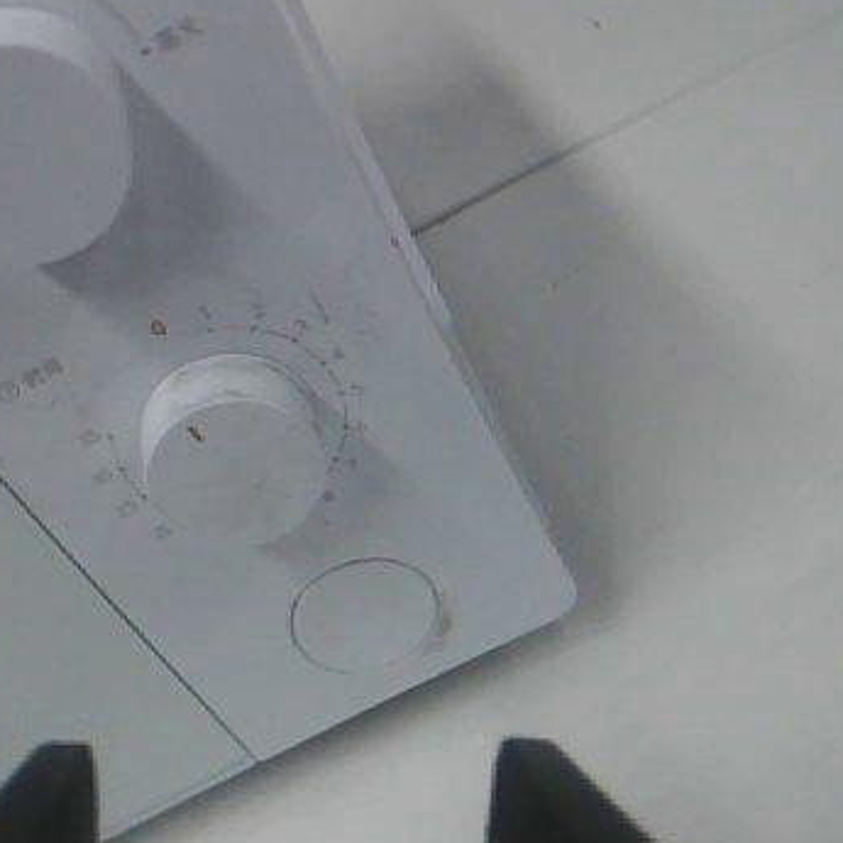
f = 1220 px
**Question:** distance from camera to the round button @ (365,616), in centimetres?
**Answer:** 28.9 cm

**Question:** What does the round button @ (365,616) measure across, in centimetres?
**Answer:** 3.5 cm

